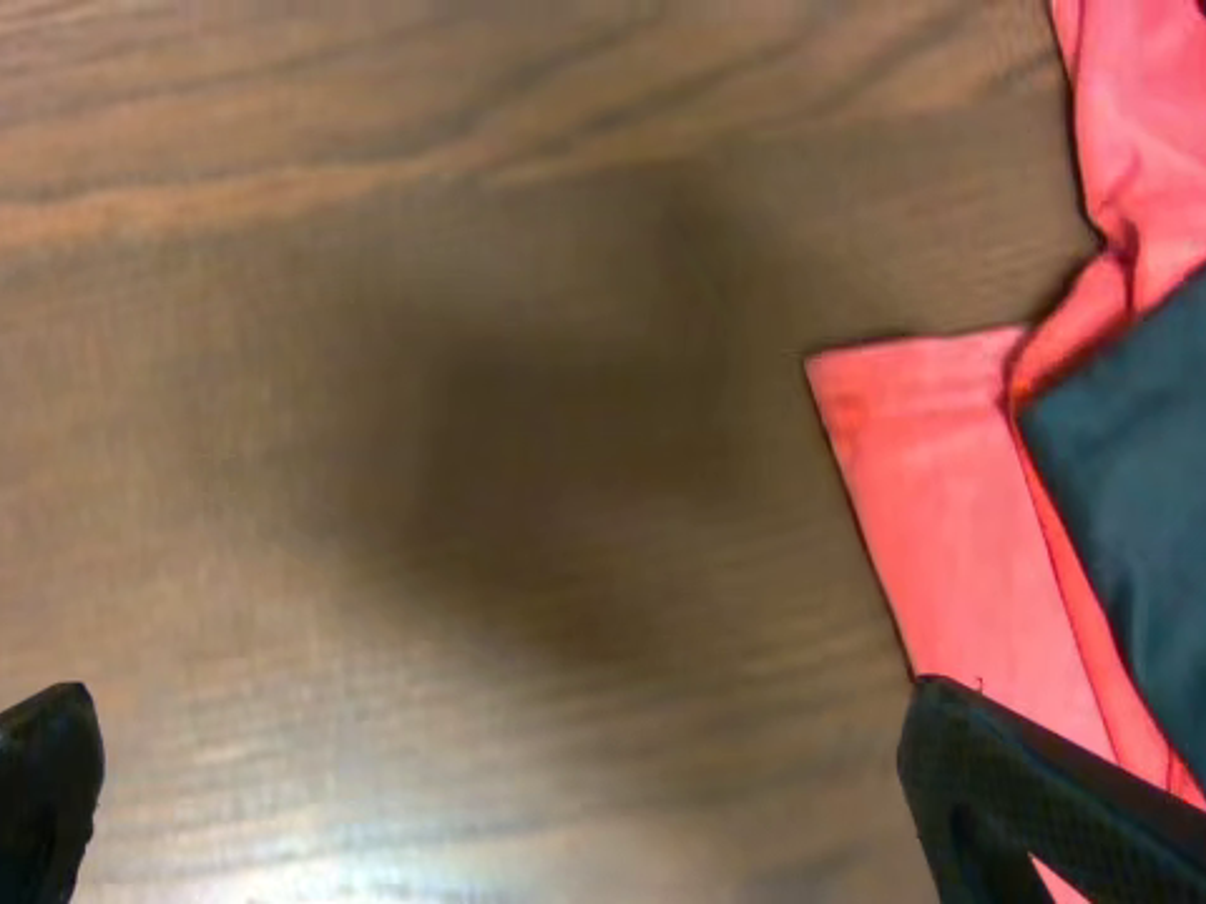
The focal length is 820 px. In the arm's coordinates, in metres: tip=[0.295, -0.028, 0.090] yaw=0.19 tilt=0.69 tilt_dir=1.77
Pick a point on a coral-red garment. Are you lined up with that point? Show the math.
Coral-red garment: at (1189, 154)
Going straight down, the gripper lands at: (496, 705)
Offset right in the image ≈ 0.180 m
Offset up in the image ≈ 0.138 m
Image right, in the arm's axes = (cos(yaw), sin(yaw)) = (cos(0.19), sin(0.19)) = (0.982, 0.189)
Image up, in the arm's axes = (-sin(yaw), cos(yaw)) = (-0.189, 0.982)
Move = offset right × image right + offset up × image up = 0.180 × (0.982, 0.189) + 0.138 × (-0.189, 0.982) = (0.151, 0.170) m
Goal = tip + move = (0.295, -0.028) + (0.151, 0.170) = (0.446, 0.142) m
Length of the move = √(0.151² + 0.170²) = 0.227 m
Lined up (within 0.02 m)? 0.227 ≥ 0.02, so no
